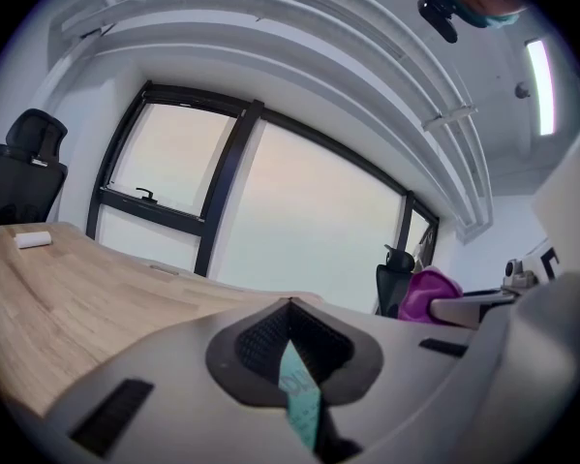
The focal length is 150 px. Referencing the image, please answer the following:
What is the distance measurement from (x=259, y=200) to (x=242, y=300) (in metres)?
0.640

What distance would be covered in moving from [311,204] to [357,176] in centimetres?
52.3

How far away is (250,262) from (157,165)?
2.906 ft

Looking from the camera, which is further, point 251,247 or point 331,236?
point 331,236

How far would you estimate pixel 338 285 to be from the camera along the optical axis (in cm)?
115.5

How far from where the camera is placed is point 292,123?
2.903 ft

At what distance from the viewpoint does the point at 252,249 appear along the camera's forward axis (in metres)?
0.923

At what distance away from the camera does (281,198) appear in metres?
0.958

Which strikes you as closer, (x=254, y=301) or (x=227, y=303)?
(x=227, y=303)

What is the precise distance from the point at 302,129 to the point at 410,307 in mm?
1133

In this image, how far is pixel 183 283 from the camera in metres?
0.407

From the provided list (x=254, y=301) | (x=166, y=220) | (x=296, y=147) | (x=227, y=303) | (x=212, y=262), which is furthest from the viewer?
(x=296, y=147)

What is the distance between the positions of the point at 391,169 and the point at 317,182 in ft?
2.403

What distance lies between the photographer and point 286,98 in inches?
27.34

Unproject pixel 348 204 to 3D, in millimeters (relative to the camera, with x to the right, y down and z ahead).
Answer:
(470, -218, 1128)

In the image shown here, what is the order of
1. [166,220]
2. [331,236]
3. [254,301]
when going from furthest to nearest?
[331,236]
[166,220]
[254,301]

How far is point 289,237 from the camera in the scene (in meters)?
0.993

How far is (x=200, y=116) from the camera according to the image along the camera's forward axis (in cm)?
71.7

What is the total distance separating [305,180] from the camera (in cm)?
100.2

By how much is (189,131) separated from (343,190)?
1.185 meters

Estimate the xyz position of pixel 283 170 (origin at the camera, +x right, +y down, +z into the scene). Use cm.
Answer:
(-4.5, -42.3, 94.8)

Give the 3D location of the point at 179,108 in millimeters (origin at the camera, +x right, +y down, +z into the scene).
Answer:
(-742, -831, 657)
